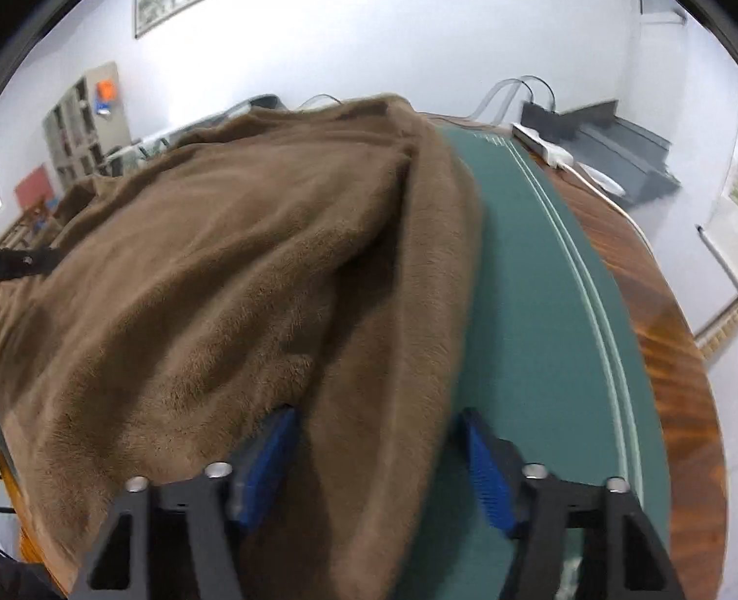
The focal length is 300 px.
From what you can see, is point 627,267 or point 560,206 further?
point 560,206

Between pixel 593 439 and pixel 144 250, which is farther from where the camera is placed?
pixel 144 250

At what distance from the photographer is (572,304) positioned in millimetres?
181

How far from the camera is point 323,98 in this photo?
1.803 metres

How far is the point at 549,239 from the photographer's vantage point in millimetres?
238

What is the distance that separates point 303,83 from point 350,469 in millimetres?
2368

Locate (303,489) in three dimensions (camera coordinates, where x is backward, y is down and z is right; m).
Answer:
(-0.096, 0.071, -0.026)

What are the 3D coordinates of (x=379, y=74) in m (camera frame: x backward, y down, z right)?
(-1.617, -1.532, 0.053)

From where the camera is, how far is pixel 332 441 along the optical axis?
11.2 centimetres

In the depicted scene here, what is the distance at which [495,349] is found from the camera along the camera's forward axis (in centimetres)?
15.3

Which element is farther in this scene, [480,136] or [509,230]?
[480,136]

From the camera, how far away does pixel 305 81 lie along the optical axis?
5.644 ft

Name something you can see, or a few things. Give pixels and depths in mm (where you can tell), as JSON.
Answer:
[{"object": "white power strip", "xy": [543, 146], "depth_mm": 431}, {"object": "wooden table", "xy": [675, 380]}, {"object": "green mat", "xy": [534, 331], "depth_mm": 161}]

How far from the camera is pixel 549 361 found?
0.484ft

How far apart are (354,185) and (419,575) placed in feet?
0.881

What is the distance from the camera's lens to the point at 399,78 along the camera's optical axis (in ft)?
5.285

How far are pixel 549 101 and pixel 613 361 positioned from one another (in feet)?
7.086

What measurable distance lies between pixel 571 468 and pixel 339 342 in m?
0.134
